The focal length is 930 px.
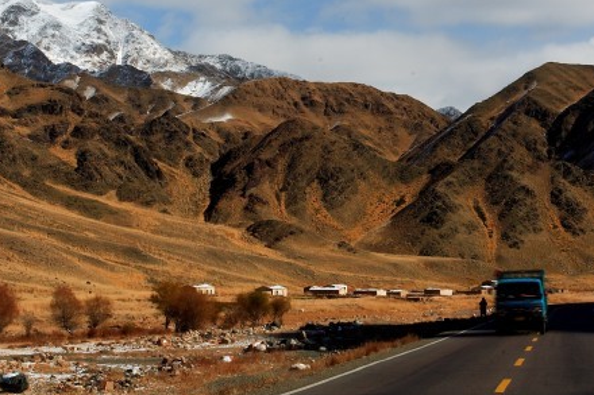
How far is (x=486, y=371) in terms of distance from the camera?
69.5 ft

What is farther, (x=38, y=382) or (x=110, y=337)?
(x=110, y=337)

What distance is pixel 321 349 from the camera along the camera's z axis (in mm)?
33763

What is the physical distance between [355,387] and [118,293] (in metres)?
58.9

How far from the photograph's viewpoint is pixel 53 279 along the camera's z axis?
257 ft

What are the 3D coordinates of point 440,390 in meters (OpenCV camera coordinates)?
(2.64, 3.52, 17.57)

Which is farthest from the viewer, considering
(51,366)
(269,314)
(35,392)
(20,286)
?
(20,286)

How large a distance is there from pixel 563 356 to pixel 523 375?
5816mm

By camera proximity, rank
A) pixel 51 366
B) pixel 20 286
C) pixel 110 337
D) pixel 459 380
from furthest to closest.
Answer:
1. pixel 20 286
2. pixel 110 337
3. pixel 51 366
4. pixel 459 380

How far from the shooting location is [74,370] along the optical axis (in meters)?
28.3

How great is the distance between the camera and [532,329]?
37.0 m

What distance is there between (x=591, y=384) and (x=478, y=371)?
3.33m

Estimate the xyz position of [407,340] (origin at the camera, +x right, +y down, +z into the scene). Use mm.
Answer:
(3890, 5018, 33659)

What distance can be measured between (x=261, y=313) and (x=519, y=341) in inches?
967

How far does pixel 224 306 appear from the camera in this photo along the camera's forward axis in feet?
174

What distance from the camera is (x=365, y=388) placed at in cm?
1839

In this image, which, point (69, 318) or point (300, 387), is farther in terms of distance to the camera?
point (69, 318)

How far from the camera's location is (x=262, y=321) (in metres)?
55.6

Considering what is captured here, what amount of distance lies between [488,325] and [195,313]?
14.7 m

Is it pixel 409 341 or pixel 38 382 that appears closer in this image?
pixel 38 382

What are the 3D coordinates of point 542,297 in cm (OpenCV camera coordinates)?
(960, 387, 3717)

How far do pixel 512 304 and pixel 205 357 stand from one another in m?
12.9

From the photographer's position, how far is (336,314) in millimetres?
62798
